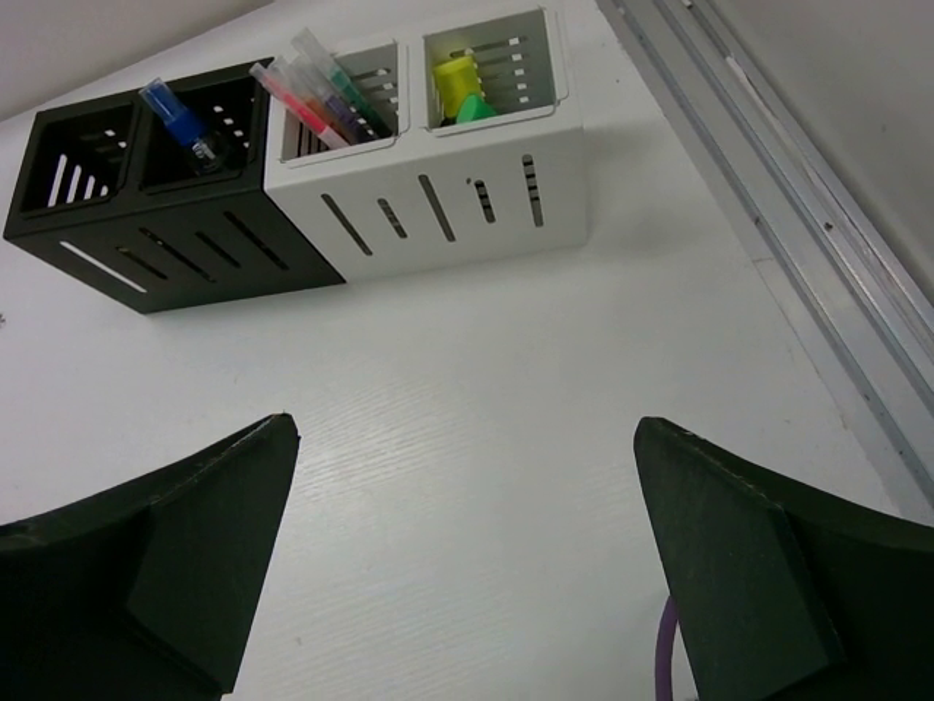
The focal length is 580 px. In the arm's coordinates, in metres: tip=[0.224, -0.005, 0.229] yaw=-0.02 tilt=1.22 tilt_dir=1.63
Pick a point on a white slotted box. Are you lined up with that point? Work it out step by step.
White slotted box: at (453, 205)
Spot straight below the gripper: (544, 507)
Gap right in the picture ≈ -0.042 m
Gap up in the picture ≈ 0.178 m
Picture right, in the arm's axes = (cos(yaw), sin(yaw)) = (cos(-0.02), sin(-0.02)) = (1.000, -0.020)
Picture up, in the arm's axes = (-sin(yaw), cos(yaw)) = (0.020, 1.000)
Move = gap right × picture right + gap up × picture up = -0.042 × (1.000, -0.020) + 0.178 × (0.020, 1.000) = (-0.038, 0.179) m
New position = tip + move = (0.224, -0.005) + (-0.038, 0.179) = (0.186, 0.174) m
Distance to move = √((-0.038)² + 0.179²) = 0.183 m
Lined up (within 0.02 m)? 0.183 ≥ 0.02, so no
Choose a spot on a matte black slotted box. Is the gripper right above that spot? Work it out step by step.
Matte black slotted box: at (161, 234)
Spot straight below the gripper: (544, 507)
Gap right in the picture ≈ -0.231 m
Gap up in the picture ≈ 0.168 m
Picture right, in the arm's axes = (cos(yaw), sin(yaw)) = (cos(-0.02), sin(-0.02)) = (1.000, -0.020)
Picture up, in the arm's axes = (-sin(yaw), cos(yaw)) = (0.020, 1.000)
Move = gap right × picture right + gap up × picture up = -0.231 × (1.000, -0.020) + 0.168 × (0.020, 1.000) = (-0.228, 0.173) m
New position = tip + move = (0.224, -0.005) + (-0.228, 0.173) = (-0.004, 0.168) m
Distance to move = √((-0.228)² + 0.173²) = 0.286 m
Lined up (within 0.02 m)? 0.286 ≥ 0.02, so no
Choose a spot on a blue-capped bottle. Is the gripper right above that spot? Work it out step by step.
Blue-capped bottle: at (181, 126)
Spot straight below the gripper: (544, 507)
Gap right in the picture ≈ -0.216 m
Gap up in the picture ≈ 0.238 m
Picture right, in the arm's axes = (cos(yaw), sin(yaw)) = (cos(-0.02), sin(-0.02)) = (1.000, -0.020)
Picture up, in the arm's axes = (-sin(yaw), cos(yaw)) = (0.020, 1.000)
Move = gap right × picture right + gap up × picture up = -0.216 × (1.000, -0.020) + 0.238 × (0.020, 1.000) = (-0.211, 0.242) m
New position = tip + move = (0.224, -0.005) + (-0.211, 0.242) = (0.013, 0.237) m
Distance to move = √((-0.211)² + 0.242²) = 0.321 m
Lined up (within 0.02 m)? 0.321 ≥ 0.02, so no
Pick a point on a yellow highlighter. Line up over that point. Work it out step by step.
Yellow highlighter: at (460, 81)
Spot straight below the gripper: (544, 507)
Gap right in the picture ≈ -0.030 m
Gap up in the picture ≈ 0.250 m
Picture right, in the arm's axes = (cos(yaw), sin(yaw)) = (cos(-0.02), sin(-0.02)) = (1.000, -0.020)
Picture up, in the arm's axes = (-sin(yaw), cos(yaw)) = (0.020, 1.000)
Move = gap right × picture right + gap up × picture up = -0.030 × (1.000, -0.020) + 0.250 × (0.020, 1.000) = (-0.025, 0.251) m
New position = tip + move = (0.224, -0.005) + (-0.025, 0.251) = (0.199, 0.246) m
Distance to move = √((-0.025)² + 0.251²) = 0.252 m
Lined up before the move (within 0.02 m)? 0.252 ≥ 0.02, so no
